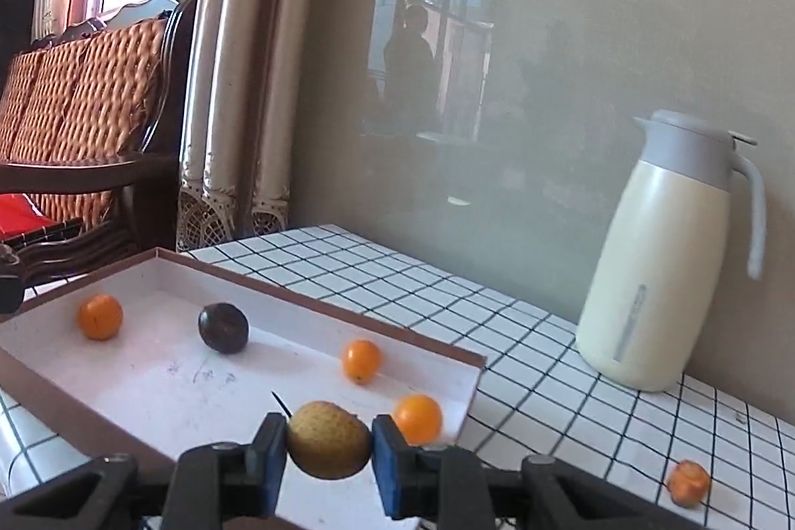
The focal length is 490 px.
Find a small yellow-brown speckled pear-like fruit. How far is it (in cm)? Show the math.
Pixel: (329, 439)
Edge pixels: (329, 401), (329, 480)
Size in the image = 480 - 401 = 79 px
Actual size ≈ 2.3 cm
Distance from the camera = focal length × actual size / size in the image = 490 × 2.3 / 79 = 14.3 cm
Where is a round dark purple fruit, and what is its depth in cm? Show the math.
Pixel: (223, 328)
Edge pixels: (223, 302), (223, 354)
Size in the image = 354 - 302 = 52 px
Actual size ≈ 4.3 cm
Distance from the camera = focal length × actual size / size in the image = 490 × 4.3 / 52 = 40.5 cm
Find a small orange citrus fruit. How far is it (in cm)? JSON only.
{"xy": [99, 315], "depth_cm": 38.0}
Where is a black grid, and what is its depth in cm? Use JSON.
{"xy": [540, 336], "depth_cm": 51.7}
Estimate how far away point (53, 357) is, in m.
0.359
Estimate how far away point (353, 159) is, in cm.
76.3
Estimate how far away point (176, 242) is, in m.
0.921
